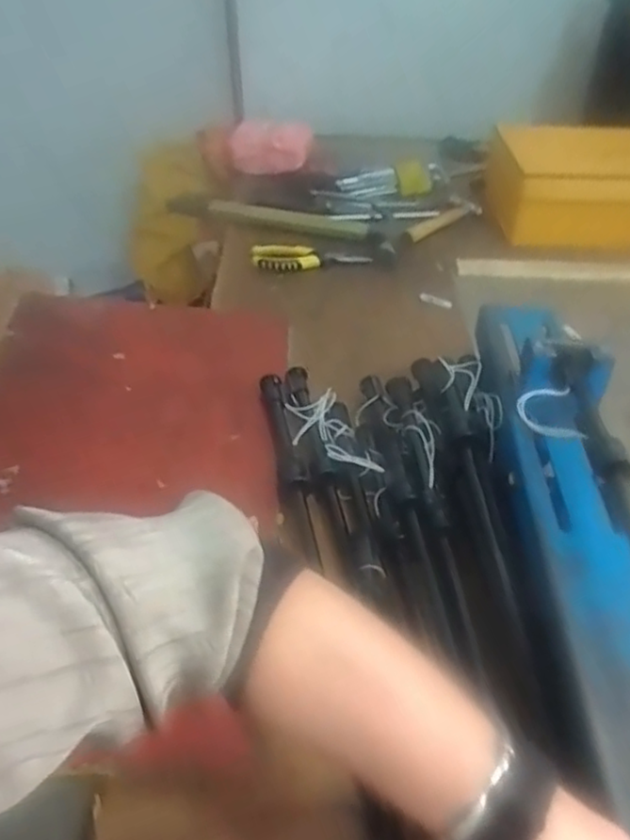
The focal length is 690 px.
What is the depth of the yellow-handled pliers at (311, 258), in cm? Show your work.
Edges: (250, 255), (373, 263)
Physical span across the line of sight ≈ 16.2 cm
Apparent span = √((373 - 250)² + (263 - 255)²) = 123 px
Distance from the camera = focal length × physical span / apparent span = 690 × 16.2 / 123 = 90.9 cm
